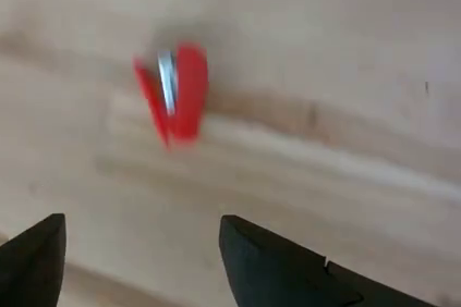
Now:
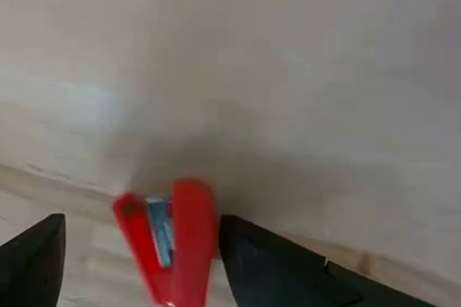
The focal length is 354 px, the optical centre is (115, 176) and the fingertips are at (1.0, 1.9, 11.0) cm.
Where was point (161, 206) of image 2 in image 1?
[170, 58]
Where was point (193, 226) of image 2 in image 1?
[190, 85]
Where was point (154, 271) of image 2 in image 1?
[163, 112]
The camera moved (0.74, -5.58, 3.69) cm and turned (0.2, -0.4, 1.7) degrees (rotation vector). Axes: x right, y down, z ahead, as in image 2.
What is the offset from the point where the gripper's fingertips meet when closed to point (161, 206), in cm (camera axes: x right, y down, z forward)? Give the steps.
Same point in image 1: (170, 58)
Lens distortion: small
With the camera's turn undone = (170, 58) rotated by (-0.2, 0.4, -1.7) degrees = (169, 58)
Disparity in y = 58 - 206 = -148 px
Pixels from centre = 58 - 176 = -118 px
Depth = (focal length × move down - pixels from centre × move ahead) / disparity = (354 × (-5.58) - (-118) × 3.69) / (-148) = (-1975.32 - (-435.42)) / (-148) = -1539.9 / (-148) = 10.4 cm
Right of the camera = (x - centre x) × depth / focal length = (161 - 115) × 10.4 / 354 = 1.4 cm
Down from the camera = (y - centre y) × depth / focal length = (206 - 176) × 10.4 / 354 = 0.9 cm
From the fingertips = (right, down, depth) - fingertips = (1.4, 0.9, 10.4) - (1.0, 1.9, 11.0) = (0.4, -1.0, -0.6) cm
Would the fingertips close on that exact spot? maybe
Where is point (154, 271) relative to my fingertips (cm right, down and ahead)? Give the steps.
Same point in image 1: (163, 112)
Lens distortion: small
With the camera's turn undone = (163, 112) rotated by (-0.2, 0.4, -1.7) degrees = (164, 112)
Disparity in y = 112 - 271 = -159 px
Pixels from centre = 112 - 176 = -64 px
Depth = (focal length × move down - pixels from centre × move ahead) / disparity = (354 × (-5.58) - (-64) × 3.69) / (-159) = (-1975.32 - (-236.16)) / (-159) = -1739.16 / (-159) = 10.9 cm
Right of the camera = (x - centre x) × depth / focal length = (154 - 115) × 10.9 / 354 = 1.2 cm
Down from the camera = (y - centre y) × depth / focal length = (271 - 176) × 10.9 / 354 = 2.9 cm
From the fingertips = (right, down, depth) - fingertips = (1.2, 2.9, 10.9) - (1.0, 1.9, 11.0) = (0.2, 1.0, -0.1) cm
Would the fingertips close on that exact spot? yes
